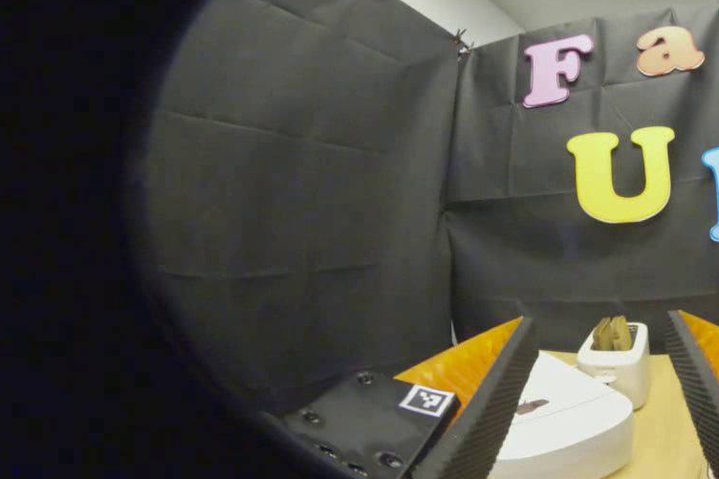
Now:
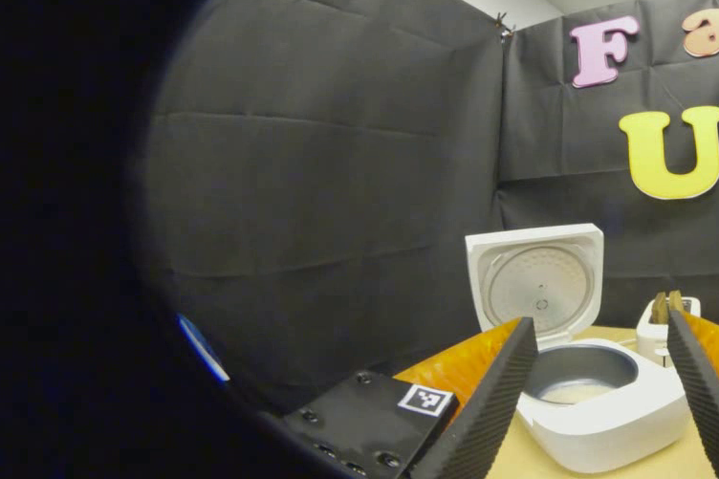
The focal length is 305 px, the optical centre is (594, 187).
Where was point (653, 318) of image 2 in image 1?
[595, 345]
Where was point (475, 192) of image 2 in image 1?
[422, 213]
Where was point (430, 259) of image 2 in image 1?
[376, 279]
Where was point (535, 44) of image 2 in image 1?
[491, 62]
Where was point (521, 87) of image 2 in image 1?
[474, 106]
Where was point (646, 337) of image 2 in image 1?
[587, 364]
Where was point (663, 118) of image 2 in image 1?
[611, 139]
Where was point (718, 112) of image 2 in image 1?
[668, 133]
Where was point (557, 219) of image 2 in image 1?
[505, 242]
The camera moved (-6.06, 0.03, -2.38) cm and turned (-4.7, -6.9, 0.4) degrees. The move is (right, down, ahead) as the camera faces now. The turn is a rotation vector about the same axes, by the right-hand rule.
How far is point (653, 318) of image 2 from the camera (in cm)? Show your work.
In image 1: (595, 345)
Lens distortion: too large to triangulate
Estimated depth: about 65.9 cm
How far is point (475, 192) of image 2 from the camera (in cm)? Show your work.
In image 1: (422, 213)
Lens distortion: too large to triangulate
Estimated depth: about 112.6 cm
